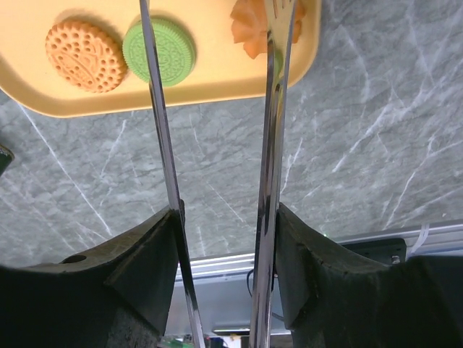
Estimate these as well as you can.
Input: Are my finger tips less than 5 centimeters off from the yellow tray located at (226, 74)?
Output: Nope
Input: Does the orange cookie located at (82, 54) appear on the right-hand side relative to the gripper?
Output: Nope
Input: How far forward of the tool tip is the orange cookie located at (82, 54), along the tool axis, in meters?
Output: 0.09 meters
